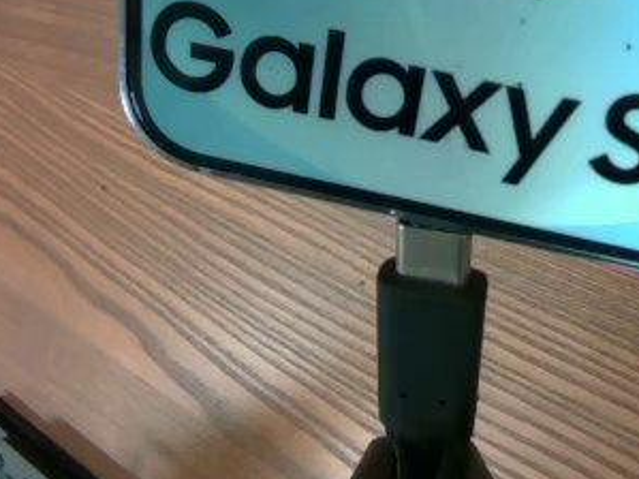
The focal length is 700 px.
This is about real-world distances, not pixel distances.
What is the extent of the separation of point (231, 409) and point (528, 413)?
17.6cm

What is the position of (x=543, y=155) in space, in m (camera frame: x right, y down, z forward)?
(0.021, -0.008, 0.061)

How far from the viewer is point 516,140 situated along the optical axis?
2.43 inches

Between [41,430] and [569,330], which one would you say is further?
[41,430]

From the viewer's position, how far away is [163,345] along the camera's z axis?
0.431 m

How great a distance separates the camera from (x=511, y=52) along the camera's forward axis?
0.193 feet

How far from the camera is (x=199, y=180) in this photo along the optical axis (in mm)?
407

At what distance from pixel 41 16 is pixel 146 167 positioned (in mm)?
147

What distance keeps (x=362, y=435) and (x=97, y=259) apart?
0.217 m

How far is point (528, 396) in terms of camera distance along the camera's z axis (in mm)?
290

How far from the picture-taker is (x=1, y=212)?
0.529 metres

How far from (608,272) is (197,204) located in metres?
0.234

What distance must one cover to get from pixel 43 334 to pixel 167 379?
124 millimetres

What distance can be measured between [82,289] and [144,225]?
0.242ft

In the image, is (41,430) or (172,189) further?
(41,430)

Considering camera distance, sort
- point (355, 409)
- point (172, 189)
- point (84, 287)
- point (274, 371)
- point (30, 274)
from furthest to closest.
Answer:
point (30, 274) > point (84, 287) > point (172, 189) > point (274, 371) > point (355, 409)

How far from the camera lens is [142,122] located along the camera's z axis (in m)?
0.073

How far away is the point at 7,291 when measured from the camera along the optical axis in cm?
52.9

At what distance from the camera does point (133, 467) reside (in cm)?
45.3

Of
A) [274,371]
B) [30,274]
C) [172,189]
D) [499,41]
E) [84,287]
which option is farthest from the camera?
[30,274]

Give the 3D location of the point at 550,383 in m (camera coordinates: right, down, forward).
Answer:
(0.098, 0.061, 0.284)

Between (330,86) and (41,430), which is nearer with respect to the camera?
(330,86)

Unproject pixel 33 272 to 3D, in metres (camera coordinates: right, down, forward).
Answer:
(-0.192, 0.022, 0.509)
